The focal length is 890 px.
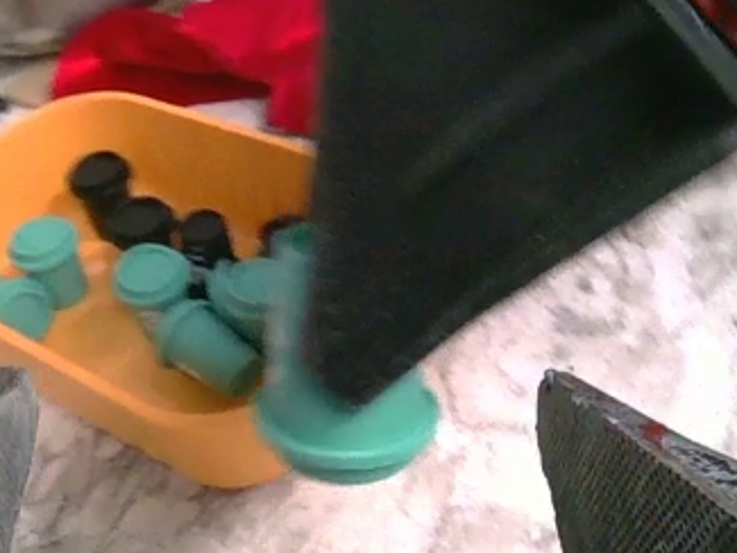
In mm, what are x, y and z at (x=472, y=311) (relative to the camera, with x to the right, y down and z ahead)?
(18, 6, 154)

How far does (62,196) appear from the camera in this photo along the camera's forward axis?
501mm

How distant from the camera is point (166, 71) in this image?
1.954 ft

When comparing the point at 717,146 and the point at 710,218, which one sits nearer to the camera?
the point at 717,146

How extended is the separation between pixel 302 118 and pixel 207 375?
209mm

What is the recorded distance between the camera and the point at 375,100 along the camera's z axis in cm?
13.7

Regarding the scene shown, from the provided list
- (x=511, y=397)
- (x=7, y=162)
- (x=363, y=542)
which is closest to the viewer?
(x=363, y=542)

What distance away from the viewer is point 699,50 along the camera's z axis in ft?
0.408

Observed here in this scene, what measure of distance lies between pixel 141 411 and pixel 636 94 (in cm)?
23.7

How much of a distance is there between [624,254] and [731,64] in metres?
0.342

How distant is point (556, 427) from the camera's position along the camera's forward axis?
14.2cm

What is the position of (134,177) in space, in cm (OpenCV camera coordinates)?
(-13.6, -5.8, 50.9)

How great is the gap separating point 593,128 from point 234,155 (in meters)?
0.335

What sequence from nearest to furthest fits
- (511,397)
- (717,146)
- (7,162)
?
(717,146)
(511,397)
(7,162)

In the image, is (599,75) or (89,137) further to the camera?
(89,137)

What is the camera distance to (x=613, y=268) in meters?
0.453

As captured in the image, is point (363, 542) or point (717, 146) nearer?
point (717, 146)

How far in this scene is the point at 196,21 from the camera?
55.6cm

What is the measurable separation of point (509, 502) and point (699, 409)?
95mm

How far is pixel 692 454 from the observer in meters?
0.108

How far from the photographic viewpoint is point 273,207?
0.465 metres

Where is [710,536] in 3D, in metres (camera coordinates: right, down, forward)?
(0.034, 0.026, 0.092)

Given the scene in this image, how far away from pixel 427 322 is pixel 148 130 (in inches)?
14.36
